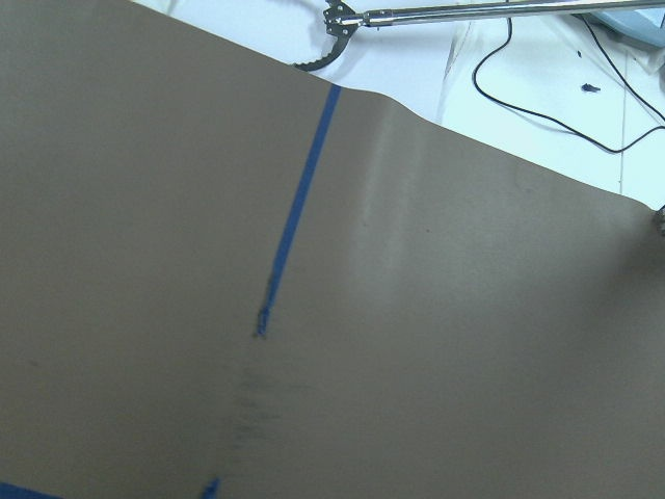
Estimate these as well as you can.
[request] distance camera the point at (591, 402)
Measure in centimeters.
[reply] 43.2cm
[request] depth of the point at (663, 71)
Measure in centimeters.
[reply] 73.8cm
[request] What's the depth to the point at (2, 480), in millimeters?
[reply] 337mm
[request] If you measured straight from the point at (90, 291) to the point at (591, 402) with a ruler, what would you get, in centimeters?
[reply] 44.1cm
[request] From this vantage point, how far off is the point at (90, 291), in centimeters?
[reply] 38.8cm
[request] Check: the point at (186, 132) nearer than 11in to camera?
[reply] no
